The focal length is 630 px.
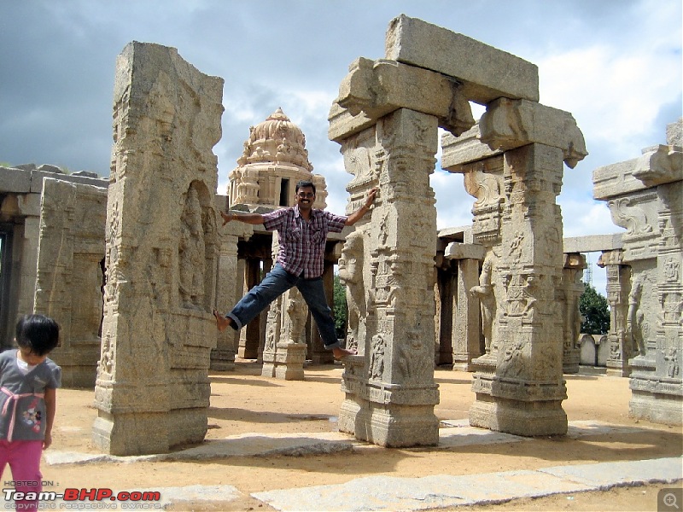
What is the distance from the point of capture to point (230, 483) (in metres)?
4.47

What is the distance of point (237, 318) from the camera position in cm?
600

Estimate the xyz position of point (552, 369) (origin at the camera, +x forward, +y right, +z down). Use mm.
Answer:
(7711, 2588, 1386)

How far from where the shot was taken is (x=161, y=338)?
17.6 feet

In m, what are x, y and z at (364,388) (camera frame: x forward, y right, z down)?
(6.68, 0.24, 1.41)

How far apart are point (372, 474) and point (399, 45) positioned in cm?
423

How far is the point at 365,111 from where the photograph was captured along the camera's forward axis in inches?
264

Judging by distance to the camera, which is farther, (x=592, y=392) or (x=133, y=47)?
(x=592, y=392)

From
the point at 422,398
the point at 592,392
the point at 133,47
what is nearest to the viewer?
the point at 133,47

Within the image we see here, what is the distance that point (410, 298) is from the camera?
21.2ft

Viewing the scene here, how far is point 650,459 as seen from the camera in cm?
612

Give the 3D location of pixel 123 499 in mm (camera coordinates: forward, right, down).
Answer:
(3881, -1345, 1503)

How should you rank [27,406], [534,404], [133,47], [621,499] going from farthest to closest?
1. [534,404]
2. [133,47]
3. [621,499]
4. [27,406]

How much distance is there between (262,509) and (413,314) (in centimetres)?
302

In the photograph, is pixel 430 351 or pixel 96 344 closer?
pixel 430 351

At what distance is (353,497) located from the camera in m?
4.16

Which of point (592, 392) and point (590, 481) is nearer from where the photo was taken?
point (590, 481)

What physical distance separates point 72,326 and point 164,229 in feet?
21.6

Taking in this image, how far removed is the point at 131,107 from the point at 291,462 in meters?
3.29

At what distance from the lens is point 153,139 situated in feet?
17.8

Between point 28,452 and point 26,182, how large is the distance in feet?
37.2

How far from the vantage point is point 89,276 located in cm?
1118

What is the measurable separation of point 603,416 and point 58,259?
30.7 feet
